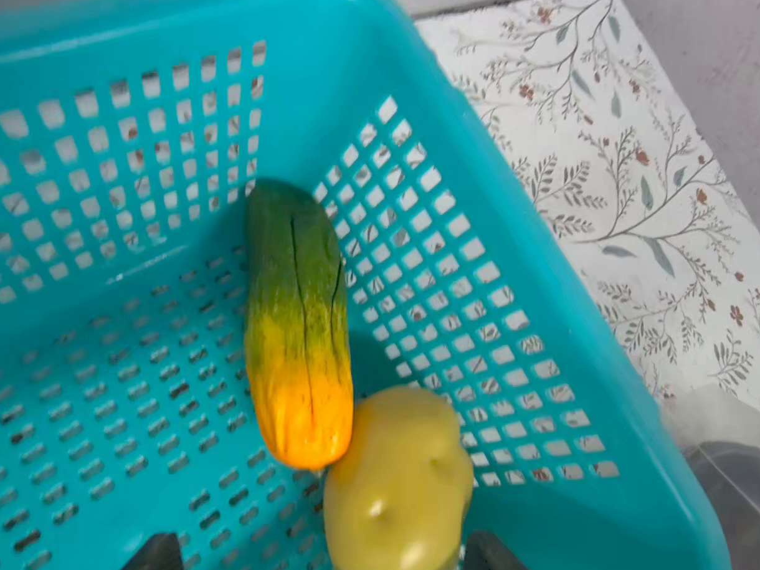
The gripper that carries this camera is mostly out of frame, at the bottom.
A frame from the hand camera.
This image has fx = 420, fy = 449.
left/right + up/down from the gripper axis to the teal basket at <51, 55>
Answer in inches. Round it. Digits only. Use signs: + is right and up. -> -3, 4
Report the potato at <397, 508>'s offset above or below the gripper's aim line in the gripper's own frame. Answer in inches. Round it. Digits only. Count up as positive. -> -2
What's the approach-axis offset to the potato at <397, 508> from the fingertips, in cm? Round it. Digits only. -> 5
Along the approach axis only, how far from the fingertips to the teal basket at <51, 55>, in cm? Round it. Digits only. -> 7
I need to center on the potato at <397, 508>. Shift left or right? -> right
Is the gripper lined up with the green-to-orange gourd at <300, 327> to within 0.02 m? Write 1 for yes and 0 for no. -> 1
